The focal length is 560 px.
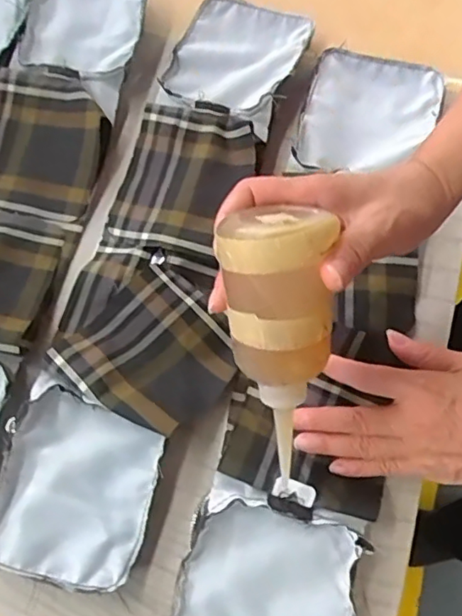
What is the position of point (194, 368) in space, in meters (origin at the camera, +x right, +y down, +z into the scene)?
(-0.028, 0.047, 0.434)

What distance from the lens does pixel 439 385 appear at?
1.244ft

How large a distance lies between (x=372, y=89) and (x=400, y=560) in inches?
15.52

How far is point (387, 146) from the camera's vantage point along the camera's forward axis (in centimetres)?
49.4

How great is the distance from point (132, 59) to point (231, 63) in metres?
0.09

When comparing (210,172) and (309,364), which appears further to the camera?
(210,172)

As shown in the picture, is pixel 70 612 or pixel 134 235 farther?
pixel 134 235

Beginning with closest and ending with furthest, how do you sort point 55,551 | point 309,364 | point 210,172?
point 309,364 → point 55,551 → point 210,172

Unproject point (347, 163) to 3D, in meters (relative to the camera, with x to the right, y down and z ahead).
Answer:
(0.099, -0.123, 0.488)

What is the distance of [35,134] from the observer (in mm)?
510

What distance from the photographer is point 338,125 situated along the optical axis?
1.631 ft

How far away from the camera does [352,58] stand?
20.56 inches

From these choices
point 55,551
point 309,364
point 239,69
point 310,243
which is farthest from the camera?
point 239,69

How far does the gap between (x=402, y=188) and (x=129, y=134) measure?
27.7cm

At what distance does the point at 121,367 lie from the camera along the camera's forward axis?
430 mm

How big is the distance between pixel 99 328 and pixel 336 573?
0.25m

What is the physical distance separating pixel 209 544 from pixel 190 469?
59 mm

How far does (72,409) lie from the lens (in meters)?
0.42

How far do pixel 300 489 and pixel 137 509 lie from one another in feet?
0.38

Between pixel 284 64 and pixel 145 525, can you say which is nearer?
pixel 145 525

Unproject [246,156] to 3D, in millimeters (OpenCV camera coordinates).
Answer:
(13, -128, 480)

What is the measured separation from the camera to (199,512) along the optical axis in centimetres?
39.7

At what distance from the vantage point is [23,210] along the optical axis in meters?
0.49
